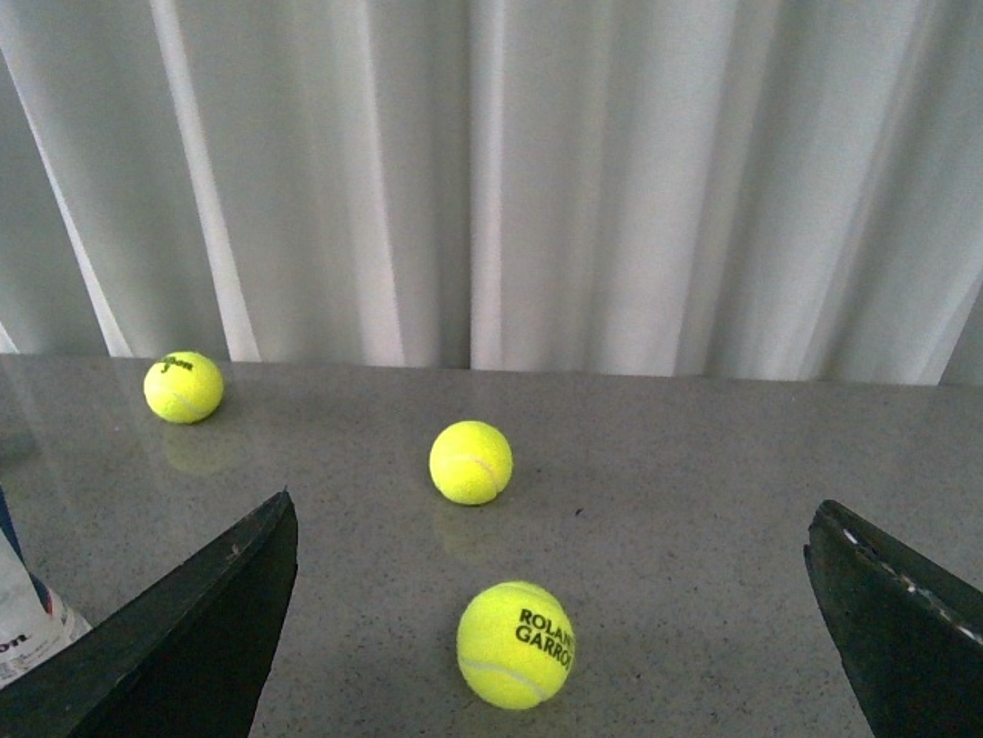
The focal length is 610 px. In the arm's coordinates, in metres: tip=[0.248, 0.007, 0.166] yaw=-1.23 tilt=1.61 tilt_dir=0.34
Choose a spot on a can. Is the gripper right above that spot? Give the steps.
Can: pixel (25, 615)
Going straight down, the gripper lands: below the image
Offset right in the image ≈ -0.241 m
Offset up in the image ≈ 0.131 m
Image right, in the arm's axes = (cos(yaw), sin(yaw)) = (cos(-1.23), sin(-1.23)) = (0.334, -0.942)
Image up, in the arm's axes = (-sin(yaw), cos(yaw)) = (0.942, 0.334)
Move = offset right × image right + offset up × image up = -0.241 × (0.334, -0.942) + 0.131 × (0.942, 0.334) = (0.043, 0.271) m
Goal = tip + move = (0.248, 0.007) + (0.043, 0.271) = (0.291, 0.278) m
Distance to move = √(0.043² + 0.271²) = 0.274 m
Lined up (within 0.02 m)? 0.274 ≥ 0.02, so no
